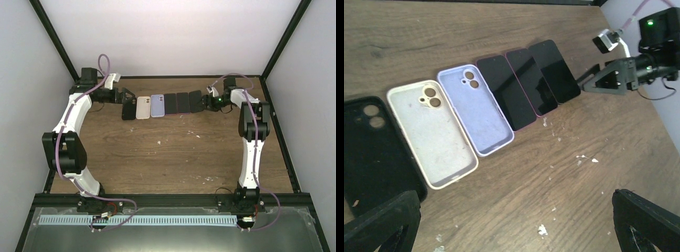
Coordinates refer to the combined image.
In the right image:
Does the lilac case located at x=476, y=111 appear on the left or right relative to the tool tip? Reply in plain English.
Easy: left.
What distance along the pointing axis separates the jaws from the cream case located at x=430, y=134? Reply in plain English.
Approx. 188mm.
What's the lateral misalignment of the black case located at x=372, y=152 relative to the jaws? Reply in plain English.
174mm to the left, roughly.
